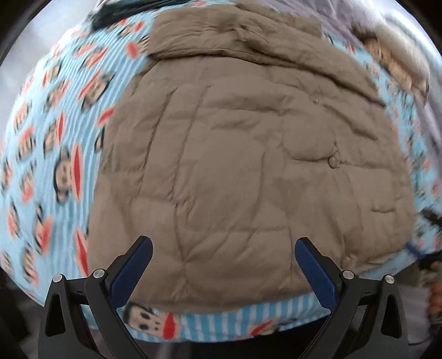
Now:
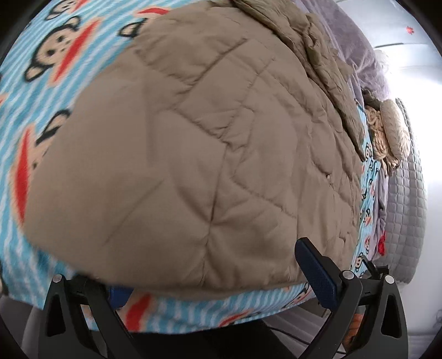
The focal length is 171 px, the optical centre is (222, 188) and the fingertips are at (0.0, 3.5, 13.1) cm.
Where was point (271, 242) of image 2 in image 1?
[244, 264]
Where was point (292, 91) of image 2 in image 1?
[237, 105]
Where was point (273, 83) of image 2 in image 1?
[211, 114]
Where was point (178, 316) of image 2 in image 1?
[199, 327]
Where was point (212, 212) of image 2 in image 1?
[181, 254]
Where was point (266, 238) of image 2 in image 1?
[235, 262]
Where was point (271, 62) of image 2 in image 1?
[206, 93]
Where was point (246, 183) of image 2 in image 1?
[200, 225]
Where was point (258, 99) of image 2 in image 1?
[192, 149]
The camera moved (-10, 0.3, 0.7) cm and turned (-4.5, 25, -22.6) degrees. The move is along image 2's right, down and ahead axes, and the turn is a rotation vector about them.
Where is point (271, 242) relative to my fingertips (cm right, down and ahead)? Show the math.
In image 1: (244, 264)
Lens distortion: small
Corrected for the turn = (244, 264) rotated by (4.5, -25, 22.6) degrees = (139, 241)
Parallax in x = 139 - 271 = -132 px
Pixels from centre = 139 - 222 = -83 px
Depth = (focal length * move right - pixels from centre * move ahead) / parallax = (171 * (-10) - (-83) * 0.7) / (-132) = (-1710 - (-58.1)) / (-132) = -1651.9 / (-132) = 12.5 cm
Right of the camera ~ 3.9 cm
Down from the camera ~ 4.2 cm
Offset = (right, down, depth) - fingertips = (3.9, 4.2, 12.5) - (0.0, 3.5, 13.1) = (3.9, 0.7, -0.6) cm
Between the fingers? maybe
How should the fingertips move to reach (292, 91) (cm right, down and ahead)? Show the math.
In image 1: (237, 105)
Lens distortion: too large to triangulate
Depth ~ 16.2 cm
Right of the camera ~ 8.1 cm
Down from the camera ~ -11.2 cm
Offset = (right, down, depth) - fingertips = (8.1, -11.2, 16.2) - (0.0, 3.5, 13.1) = (8.1, -14.7, 3.1) cm
Between the fingers? no
